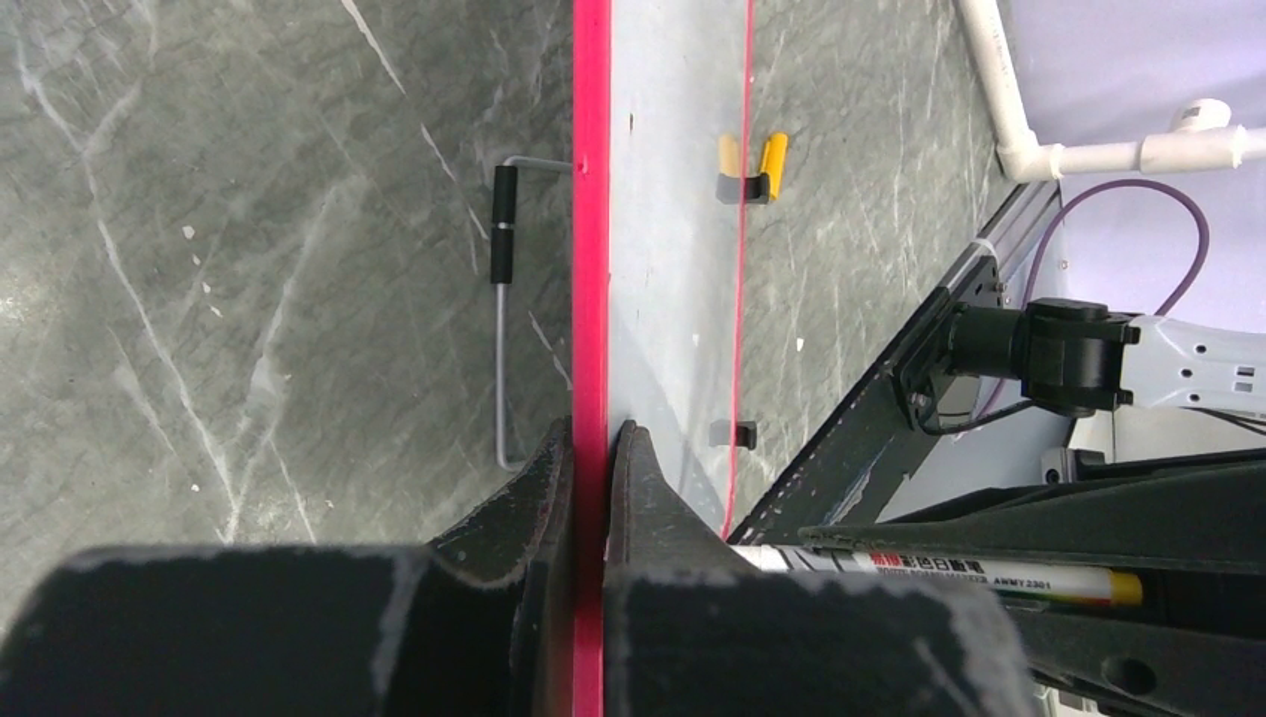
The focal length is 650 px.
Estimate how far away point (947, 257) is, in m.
0.59
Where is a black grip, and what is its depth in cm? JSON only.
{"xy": [508, 172], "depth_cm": 30.3}
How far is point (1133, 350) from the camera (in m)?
0.47
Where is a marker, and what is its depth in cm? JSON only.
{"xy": [1069, 583], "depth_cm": 16.9}
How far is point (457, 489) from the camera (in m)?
0.31
